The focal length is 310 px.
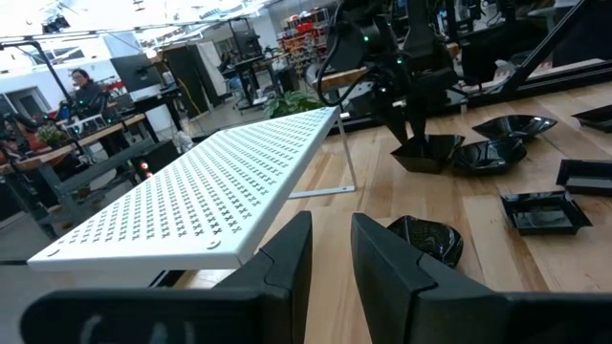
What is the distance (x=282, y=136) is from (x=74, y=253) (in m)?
0.243

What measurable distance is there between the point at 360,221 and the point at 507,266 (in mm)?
253

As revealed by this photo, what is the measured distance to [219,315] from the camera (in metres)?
0.035

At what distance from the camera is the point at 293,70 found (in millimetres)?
4040

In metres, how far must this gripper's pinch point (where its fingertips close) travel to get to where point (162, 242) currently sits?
0.191

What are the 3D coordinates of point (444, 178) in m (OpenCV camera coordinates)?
(0.192, 0.005, 0.435)

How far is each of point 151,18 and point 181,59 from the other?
170.9 cm

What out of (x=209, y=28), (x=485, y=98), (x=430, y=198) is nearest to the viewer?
(x=430, y=198)

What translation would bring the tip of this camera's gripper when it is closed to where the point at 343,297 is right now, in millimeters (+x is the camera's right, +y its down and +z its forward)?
(25, 102, 193)

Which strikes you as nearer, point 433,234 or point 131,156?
point 433,234

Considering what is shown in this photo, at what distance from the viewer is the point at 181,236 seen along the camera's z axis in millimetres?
246

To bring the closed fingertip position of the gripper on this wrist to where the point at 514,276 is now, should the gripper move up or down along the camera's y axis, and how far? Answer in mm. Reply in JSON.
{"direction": "down", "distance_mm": 70}

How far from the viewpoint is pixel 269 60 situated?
4181mm

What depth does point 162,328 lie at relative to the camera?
35 millimetres

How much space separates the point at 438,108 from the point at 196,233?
0.612 metres

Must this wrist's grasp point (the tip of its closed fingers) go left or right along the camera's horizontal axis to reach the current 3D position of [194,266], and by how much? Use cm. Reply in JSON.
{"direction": "left", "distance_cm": 9.3}

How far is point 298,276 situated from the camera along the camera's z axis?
0.065 metres

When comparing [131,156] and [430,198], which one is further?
[131,156]

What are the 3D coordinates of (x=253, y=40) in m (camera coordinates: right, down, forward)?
(-0.755, -1.868, 4.297)

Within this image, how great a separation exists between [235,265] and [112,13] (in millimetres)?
4951

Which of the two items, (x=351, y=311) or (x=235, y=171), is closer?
(x=351, y=311)

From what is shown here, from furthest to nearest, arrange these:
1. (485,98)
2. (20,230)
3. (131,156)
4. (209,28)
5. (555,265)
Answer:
(209,28) → (20,230) → (131,156) → (485,98) → (555,265)

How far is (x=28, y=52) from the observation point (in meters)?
3.263

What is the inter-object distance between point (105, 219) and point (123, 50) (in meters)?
4.603

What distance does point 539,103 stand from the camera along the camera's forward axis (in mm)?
560

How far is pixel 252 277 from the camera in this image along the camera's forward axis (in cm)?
6.2

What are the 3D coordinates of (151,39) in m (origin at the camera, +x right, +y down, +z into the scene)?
(-2.155, -1.860, 4.226)
